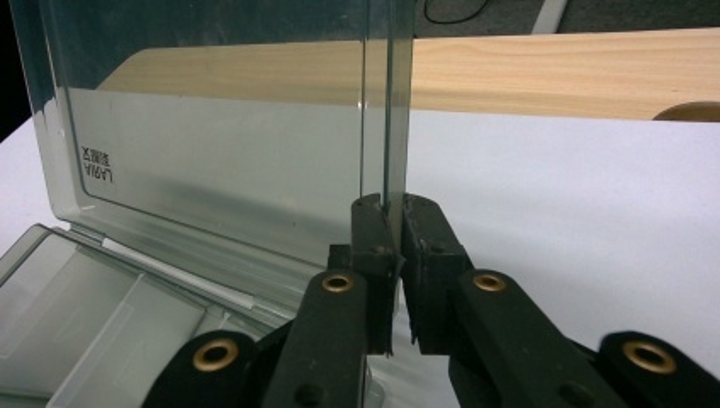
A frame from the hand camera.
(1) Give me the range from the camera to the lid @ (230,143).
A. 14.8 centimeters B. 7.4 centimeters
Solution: A. 14.8 centimeters
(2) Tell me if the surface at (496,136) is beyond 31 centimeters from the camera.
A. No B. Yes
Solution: A. No
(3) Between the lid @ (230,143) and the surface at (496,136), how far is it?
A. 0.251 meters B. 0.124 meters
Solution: B. 0.124 meters
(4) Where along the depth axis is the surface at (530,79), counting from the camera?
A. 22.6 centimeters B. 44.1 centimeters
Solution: A. 22.6 centimeters
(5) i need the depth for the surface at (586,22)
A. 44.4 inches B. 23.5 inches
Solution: A. 44.4 inches
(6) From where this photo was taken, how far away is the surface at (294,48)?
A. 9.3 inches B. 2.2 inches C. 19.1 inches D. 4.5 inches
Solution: D. 4.5 inches
